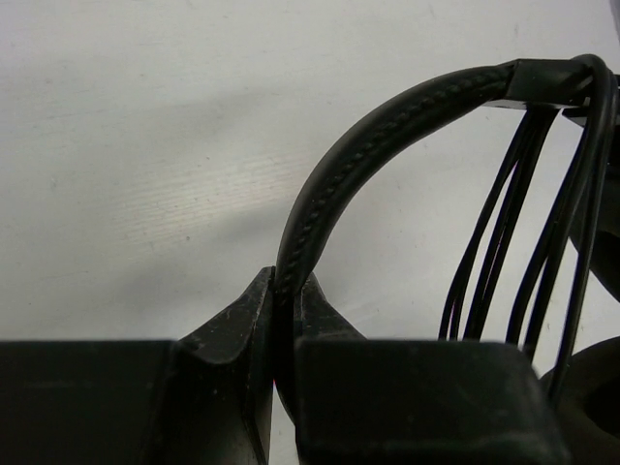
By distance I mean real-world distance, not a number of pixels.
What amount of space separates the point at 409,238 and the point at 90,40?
11.04 inches

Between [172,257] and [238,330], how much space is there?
0.193m

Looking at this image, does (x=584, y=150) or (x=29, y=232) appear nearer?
(x=584, y=150)

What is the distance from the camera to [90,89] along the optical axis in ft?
0.818

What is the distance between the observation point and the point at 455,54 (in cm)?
35.8

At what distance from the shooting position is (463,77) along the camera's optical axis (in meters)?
0.102

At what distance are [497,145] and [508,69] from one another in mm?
303

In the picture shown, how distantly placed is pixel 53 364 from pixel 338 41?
1.102ft

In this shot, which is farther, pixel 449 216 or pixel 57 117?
pixel 449 216

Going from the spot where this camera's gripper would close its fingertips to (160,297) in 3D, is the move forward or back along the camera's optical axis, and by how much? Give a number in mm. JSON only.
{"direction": "forward", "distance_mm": 109}

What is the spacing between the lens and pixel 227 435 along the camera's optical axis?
6.2 centimetres

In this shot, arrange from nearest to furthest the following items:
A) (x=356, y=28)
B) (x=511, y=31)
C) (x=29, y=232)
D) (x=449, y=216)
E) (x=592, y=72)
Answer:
(x=592, y=72) < (x=29, y=232) < (x=356, y=28) < (x=449, y=216) < (x=511, y=31)

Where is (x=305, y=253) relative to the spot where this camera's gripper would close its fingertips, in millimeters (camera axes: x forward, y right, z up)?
(-41, 6, 12)

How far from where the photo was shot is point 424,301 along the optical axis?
0.332 metres

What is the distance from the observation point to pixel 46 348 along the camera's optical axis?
33mm

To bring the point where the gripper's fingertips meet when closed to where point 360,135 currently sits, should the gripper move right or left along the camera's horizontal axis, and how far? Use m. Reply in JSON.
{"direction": "right", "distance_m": 0.021}

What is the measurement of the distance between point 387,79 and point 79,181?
0.255 m

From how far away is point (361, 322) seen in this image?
310mm

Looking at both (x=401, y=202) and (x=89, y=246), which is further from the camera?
(x=401, y=202)

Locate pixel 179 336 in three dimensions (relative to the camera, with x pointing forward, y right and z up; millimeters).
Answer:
(263, -85, -70)

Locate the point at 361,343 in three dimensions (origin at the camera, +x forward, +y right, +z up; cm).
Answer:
(3.3, 0.5, -0.9)

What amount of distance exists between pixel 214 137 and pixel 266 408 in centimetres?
22.0

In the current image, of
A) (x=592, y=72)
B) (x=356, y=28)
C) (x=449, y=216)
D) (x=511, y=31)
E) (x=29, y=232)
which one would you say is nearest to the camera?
(x=592, y=72)

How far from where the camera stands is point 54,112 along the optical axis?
0.241 metres

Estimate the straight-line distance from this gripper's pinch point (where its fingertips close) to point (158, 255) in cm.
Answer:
14.4

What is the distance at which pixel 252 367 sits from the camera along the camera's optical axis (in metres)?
0.073

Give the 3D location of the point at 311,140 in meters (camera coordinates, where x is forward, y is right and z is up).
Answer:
(0.302, 0.007, 0.076)
